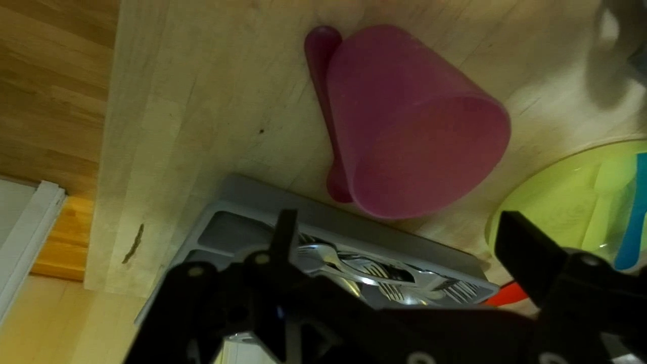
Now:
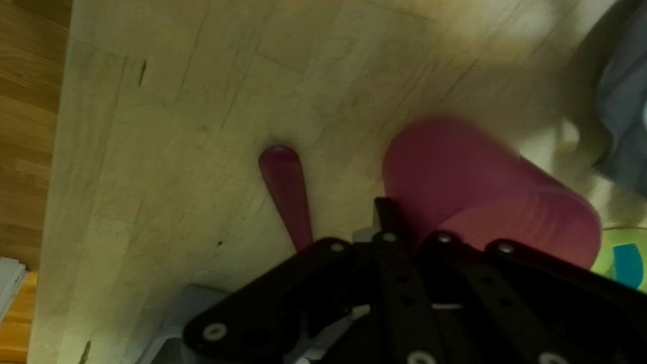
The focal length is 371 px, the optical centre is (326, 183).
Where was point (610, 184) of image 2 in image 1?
[643, 89]
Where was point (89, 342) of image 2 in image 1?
[142, 224]
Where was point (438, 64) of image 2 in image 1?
out of view
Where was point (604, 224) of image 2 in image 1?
[630, 135]
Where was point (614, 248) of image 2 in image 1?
[638, 155]
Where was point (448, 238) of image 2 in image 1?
on the gripper
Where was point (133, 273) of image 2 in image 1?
[182, 157]
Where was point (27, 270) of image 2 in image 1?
[66, 194]
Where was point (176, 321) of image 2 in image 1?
[224, 198]
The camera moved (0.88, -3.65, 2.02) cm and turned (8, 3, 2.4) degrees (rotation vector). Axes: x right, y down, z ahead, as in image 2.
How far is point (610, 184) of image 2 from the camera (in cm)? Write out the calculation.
Same point in image 1: (643, 89)
Lens distortion: small
With the camera's turn undone = (643, 89) rotated by (-8, -3, -2.4) degrees = (600, 133)
Shift in y = 133 - 184 = -51 px
Pixels from centre = 133 - 183 = -50 px
Depth = (focal length · move down - pixels from centre · move ahead) / shift = (371 · (-3.65) - (-50) · 2.02) / (-51) = (-1354.15 - (-101)) / (-51) = -1253.15 / (-51) = 24.6 cm
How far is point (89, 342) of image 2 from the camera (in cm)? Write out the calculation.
Same point in image 1: (142, 224)
Lens distortion: small
With the camera's turn undone = (142, 224) rotated by (-8, -3, -2.4) degrees = (115, 288)
Shift in y = 288 - 342 = -54 px
Pixels from centre = 288 - 183 = 105 px
Depth = (focal length · move down - pixels from centre · move ahead) / shift = (371 · (-3.65) - 105 · 2.02) / (-54) = (-1354.15 - 212.1) / (-54) = -1566.25 / (-54) = 29.0 cm
